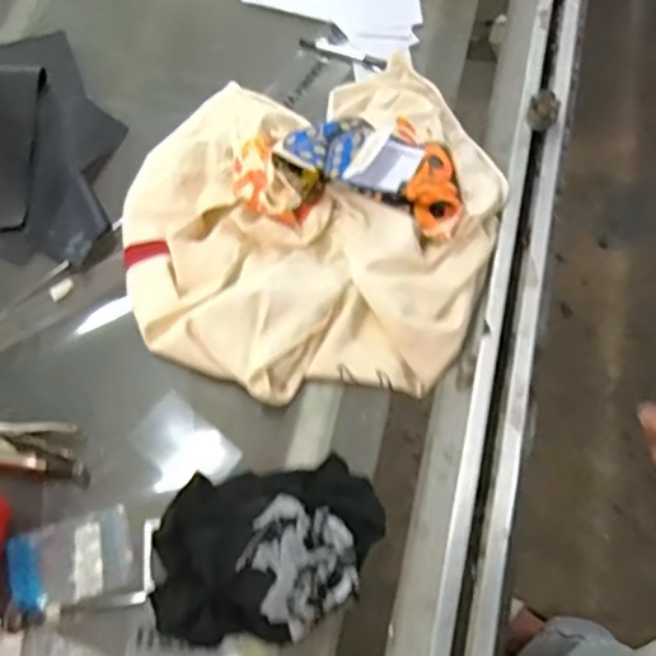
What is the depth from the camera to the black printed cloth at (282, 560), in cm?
62.6
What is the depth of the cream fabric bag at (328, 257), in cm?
76.7
